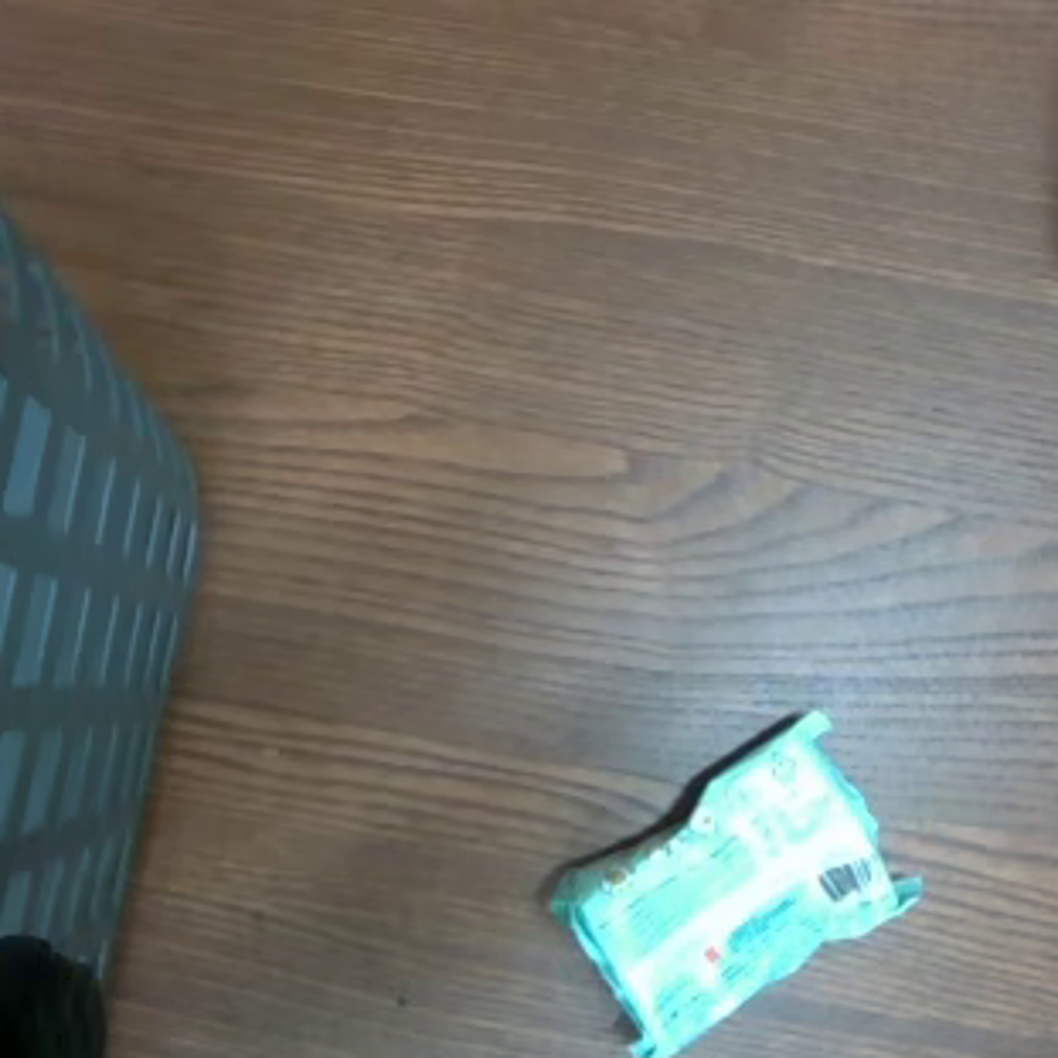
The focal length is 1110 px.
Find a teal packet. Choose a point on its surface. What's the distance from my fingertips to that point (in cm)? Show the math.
Where the fingertips would meet: pixel (602, 1007), depth ~ 9.5 cm
Teal packet: pixel (699, 913), depth ~ 38.3 cm
Forward = object depth - fingertip depth = 38.3 - 9.5 = 28.8 cm
Right of the fingertips ~ 3.1 cm
Down from the fingertips ~ 6.9 cm
Total distance = sqrt(forward**2 + right**2 + down**2) = sqrt(28.8**2 + 3.1**2 + 6.9**2) = 29.8 cm
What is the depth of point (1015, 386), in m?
0.44
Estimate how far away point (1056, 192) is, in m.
0.45
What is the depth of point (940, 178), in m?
0.44
